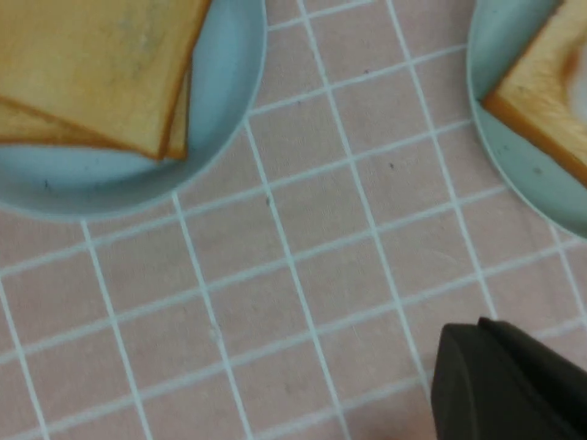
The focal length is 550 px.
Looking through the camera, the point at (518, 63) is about 30 centimeters away.
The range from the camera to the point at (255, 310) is 30 centimeters.
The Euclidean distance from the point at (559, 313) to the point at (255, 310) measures 17 centimeters.
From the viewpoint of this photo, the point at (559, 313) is 32 centimeters away.
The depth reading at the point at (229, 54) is 30 centimeters.
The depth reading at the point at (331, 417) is 29 centimeters.
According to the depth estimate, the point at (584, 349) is 31 centimeters from the camera.
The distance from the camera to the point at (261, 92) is 31 centimeters.
